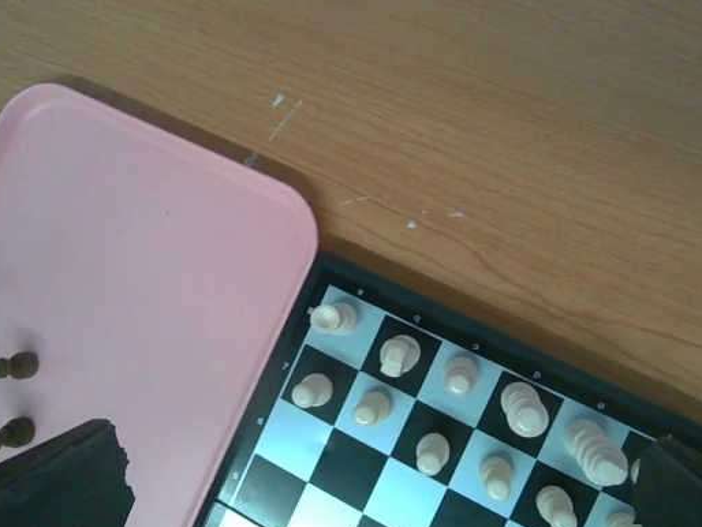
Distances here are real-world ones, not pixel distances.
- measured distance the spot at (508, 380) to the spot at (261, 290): 14.0 centimeters
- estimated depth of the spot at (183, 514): 29.8 centimeters
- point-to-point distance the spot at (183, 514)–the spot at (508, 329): 20.5 centimeters
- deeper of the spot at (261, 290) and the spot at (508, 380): The spot at (261, 290)
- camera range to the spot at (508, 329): 27.0 centimeters
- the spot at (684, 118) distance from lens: 26.0 centimeters
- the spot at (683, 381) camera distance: 24.9 centimeters
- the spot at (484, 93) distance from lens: 28.4 centimeters
